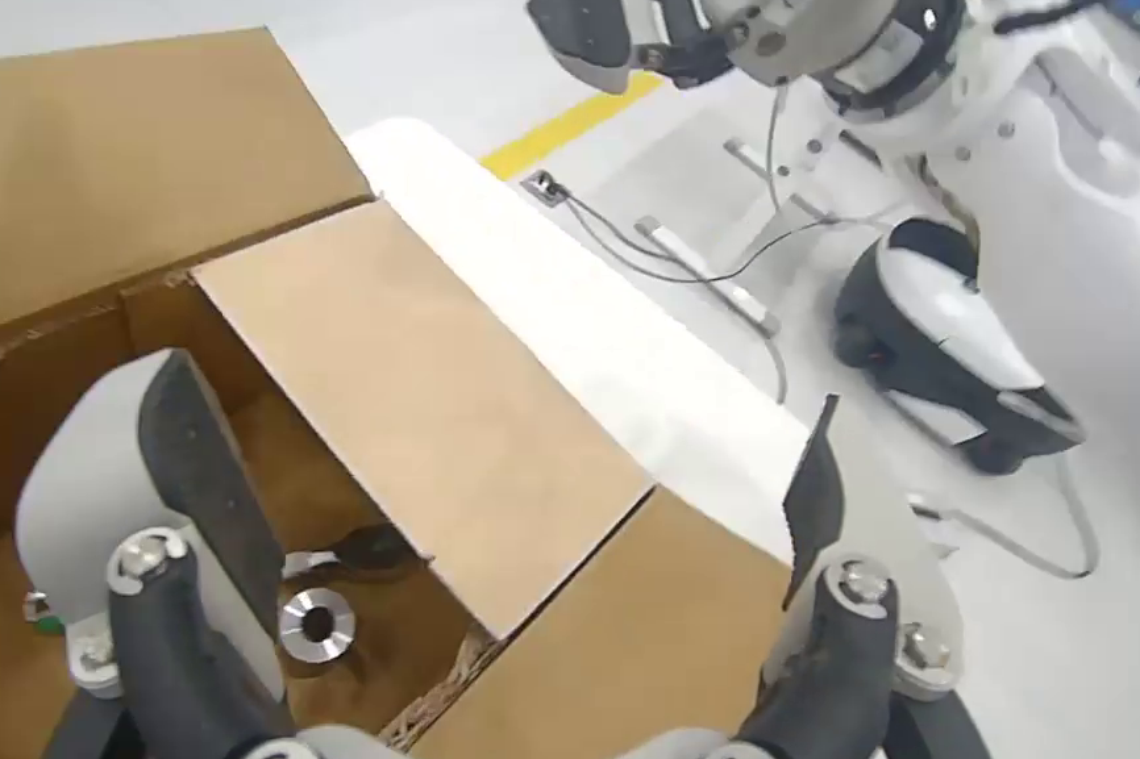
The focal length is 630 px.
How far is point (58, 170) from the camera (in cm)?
28.0
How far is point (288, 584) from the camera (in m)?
0.38
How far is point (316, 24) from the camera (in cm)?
189.8
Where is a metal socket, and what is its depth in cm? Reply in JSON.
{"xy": [312, 621], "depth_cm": 33.4}
